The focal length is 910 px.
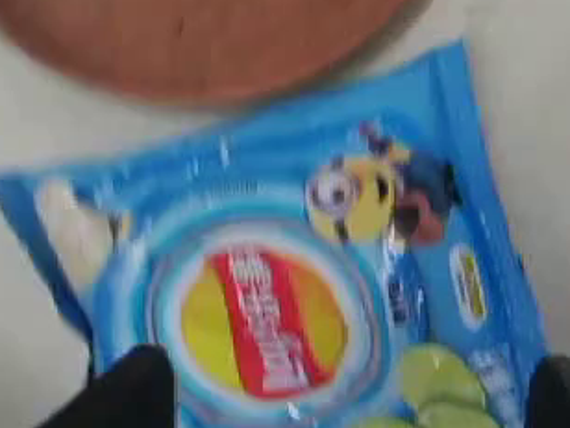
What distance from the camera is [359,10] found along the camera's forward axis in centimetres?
25.7

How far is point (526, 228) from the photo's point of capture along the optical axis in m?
0.256

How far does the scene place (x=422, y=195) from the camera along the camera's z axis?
231 mm

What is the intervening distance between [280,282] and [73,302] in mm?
59

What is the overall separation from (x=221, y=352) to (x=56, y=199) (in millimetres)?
62

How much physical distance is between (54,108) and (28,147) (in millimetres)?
14

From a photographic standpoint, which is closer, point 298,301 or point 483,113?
point 298,301

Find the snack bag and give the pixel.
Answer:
(276, 317)

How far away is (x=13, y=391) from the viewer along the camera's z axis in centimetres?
27.1

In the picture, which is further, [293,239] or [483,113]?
[483,113]

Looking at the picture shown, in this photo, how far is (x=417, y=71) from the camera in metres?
0.231

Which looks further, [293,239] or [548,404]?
[293,239]

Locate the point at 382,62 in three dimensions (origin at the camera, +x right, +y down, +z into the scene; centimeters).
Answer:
(2.8, -4.4, 26.4)

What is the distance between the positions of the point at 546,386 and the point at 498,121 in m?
0.160

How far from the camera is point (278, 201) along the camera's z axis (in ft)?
0.772

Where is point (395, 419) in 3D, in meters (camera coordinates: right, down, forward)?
(0.028, 0.053, 0.235)

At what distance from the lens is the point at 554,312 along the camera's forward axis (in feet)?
0.835

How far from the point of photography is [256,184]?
23.7 cm
